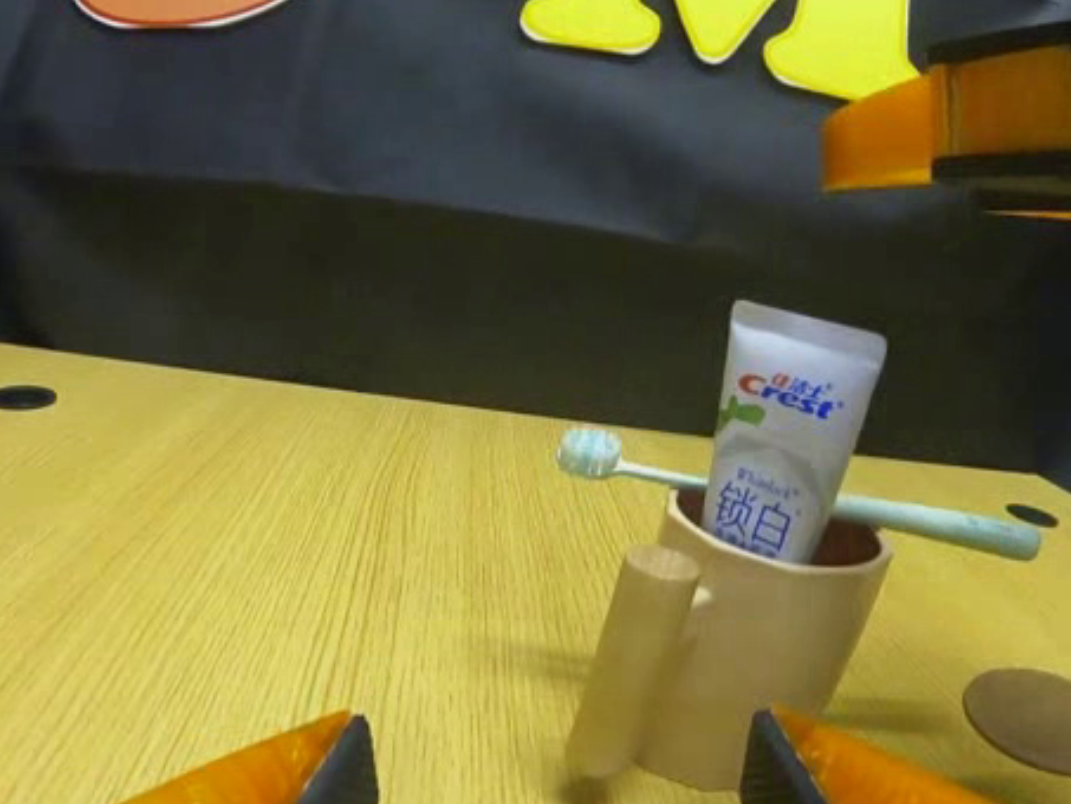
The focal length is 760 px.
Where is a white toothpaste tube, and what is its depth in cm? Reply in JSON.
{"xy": [800, 379], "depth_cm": 17.7}
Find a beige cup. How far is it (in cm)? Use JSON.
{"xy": [727, 656], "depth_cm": 18.9}
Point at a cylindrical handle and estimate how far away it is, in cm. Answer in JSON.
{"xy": [651, 573], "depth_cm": 16.8}
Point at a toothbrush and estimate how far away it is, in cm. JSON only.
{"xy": [998, 533], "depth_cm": 18.1}
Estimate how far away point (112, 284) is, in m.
0.507
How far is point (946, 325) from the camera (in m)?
0.589
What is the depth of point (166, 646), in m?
0.224
